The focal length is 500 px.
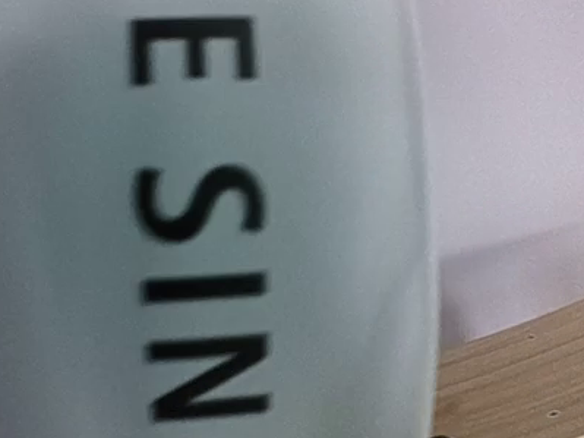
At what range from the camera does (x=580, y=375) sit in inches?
13.41

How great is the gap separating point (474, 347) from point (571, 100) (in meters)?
0.339

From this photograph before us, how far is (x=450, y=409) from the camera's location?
1.286ft

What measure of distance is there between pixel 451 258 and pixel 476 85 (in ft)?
0.735

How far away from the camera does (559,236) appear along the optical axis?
0.600 metres

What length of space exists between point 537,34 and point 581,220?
0.790 feet

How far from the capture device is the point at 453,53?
60.3 cm

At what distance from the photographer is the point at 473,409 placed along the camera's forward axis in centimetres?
37.5

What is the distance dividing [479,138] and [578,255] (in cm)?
20.5

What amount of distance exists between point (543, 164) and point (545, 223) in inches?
2.92

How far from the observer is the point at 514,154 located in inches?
23.70

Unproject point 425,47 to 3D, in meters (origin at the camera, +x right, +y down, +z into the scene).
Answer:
(0.176, -0.217, 0.611)

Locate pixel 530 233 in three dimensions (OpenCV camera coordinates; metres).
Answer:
(0.313, 0.019, 0.611)

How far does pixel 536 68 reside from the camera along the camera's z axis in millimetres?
575

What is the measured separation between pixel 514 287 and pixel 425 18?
0.367 metres

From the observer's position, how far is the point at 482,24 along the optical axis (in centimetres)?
58.5

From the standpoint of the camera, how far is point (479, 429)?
345 mm

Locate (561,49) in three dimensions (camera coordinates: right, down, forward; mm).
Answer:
(350, -212, 561)
